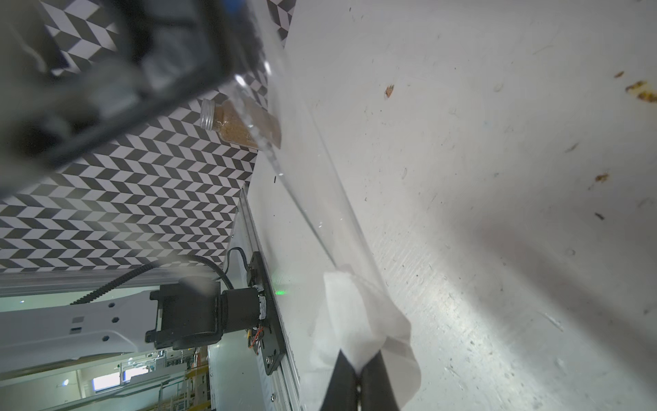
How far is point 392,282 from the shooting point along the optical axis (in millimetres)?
182

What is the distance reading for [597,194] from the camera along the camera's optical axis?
101mm

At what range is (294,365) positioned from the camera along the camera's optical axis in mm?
299

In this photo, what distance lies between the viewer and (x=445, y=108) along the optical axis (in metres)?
0.161

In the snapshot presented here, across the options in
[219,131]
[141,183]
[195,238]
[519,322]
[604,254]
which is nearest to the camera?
[604,254]

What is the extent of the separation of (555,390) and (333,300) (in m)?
0.113

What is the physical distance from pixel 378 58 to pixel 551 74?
14.7 cm

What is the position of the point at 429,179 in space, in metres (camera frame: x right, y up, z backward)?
(0.061, 0.024, -0.165)

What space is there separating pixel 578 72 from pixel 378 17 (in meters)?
0.184

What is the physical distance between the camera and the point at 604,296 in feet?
0.317

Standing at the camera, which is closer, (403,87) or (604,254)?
(604,254)

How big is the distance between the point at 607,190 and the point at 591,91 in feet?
0.145

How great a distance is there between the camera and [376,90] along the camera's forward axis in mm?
217

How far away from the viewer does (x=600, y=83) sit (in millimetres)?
104

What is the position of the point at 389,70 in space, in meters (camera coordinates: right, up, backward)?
(0.040, 0.122, -0.207)

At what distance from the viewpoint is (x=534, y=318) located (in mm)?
114

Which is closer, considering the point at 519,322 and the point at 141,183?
the point at 519,322
